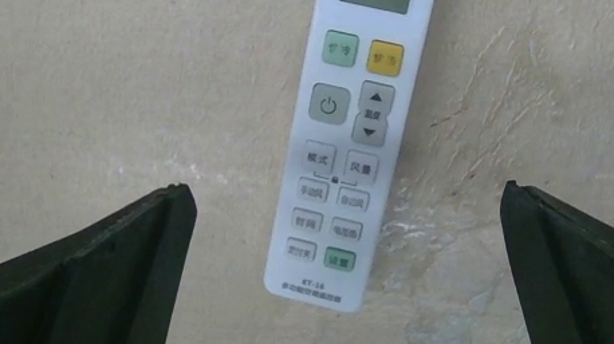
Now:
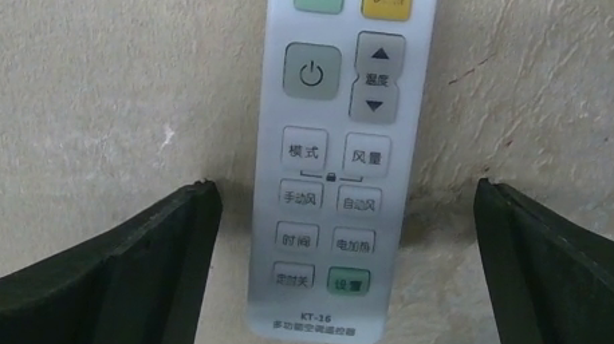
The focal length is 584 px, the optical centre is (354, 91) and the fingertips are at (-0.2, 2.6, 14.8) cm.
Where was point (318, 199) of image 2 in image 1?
[324, 194]
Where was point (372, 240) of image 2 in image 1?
[359, 230]
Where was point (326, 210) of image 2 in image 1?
[329, 203]
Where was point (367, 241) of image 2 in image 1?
[355, 230]
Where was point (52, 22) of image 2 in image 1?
[161, 51]
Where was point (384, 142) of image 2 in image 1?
[373, 159]
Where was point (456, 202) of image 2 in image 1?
[431, 216]
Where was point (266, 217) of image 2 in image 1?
[286, 203]
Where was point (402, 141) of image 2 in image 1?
[387, 160]
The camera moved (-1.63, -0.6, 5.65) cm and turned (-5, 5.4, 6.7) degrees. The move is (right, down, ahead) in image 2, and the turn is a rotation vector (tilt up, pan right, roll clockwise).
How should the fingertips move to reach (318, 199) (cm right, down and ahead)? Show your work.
In image 1: (324, 194)
Lens distortion: small
Without the rotation = (324, 194) rotated by (5, -5.4, -6.7) degrees = (278, 149)
Disparity in y = 149 − 199 = -50 px
Pixels from centre = 149 − 91 = 58 px
Depth = (focal length × move down − pixels from centre × move ahead) ÷ disparity = (584 × (-0.6) − 58 × 5.65) ÷ (-50) = (-350.4 − 327.7) ÷ (-50) = -678.1 ÷ (-50) = 13.6 cm
Right of the camera = (x − centre x) × depth ÷ focal length = (318 − 354) × 13.6 ÷ 584 = -0.8 cm
Down from the camera = (y − centre y) × depth ÷ focal length = (199 − 91) × 13.6 ÷ 584 = 2.5 cm
From the fingertips = (right, down, depth) − fingertips = (-0.8, 2.5, 13.6) − (-0.2, 2.6, 14.8) = (-0.6, -0.1, -1.2) cm
Between the fingers? yes
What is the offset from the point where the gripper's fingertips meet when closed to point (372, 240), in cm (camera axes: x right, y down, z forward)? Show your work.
In image 1: (359, 230)
Lens distortion: small
Without the rotation = (359, 230) rotated by (5, -5.4, -6.7) degrees = (317, 179)
Disparity in y = 179 − 240 = -61 px
Pixels from centre = 179 − 91 = 88 px
Depth = (focal length × move down − pixels from centre × move ahead) ÷ disparity = (584 × (-0.6) − 88 × 5.65) ÷ (-61) = (-350.4 − 497.2) ÷ (-61) = -847.6 ÷ (-61) = 13.9 cm
Right of the camera = (x − centre x) × depth ÷ focal length = (372 − 354) × 13.9 ÷ 584 = 0.4 cm
Down from the camera = (y − centre y) × depth ÷ focal length = (240 − 91) × 13.9 ÷ 584 = 3.5 cm
From the fingertips = (right, down, depth) − fingertips = (0.4, 3.5, 13.9) − (-0.2, 2.6, 14.8) = (0.6, 0.9, -0.9) cm
Between the fingers? yes
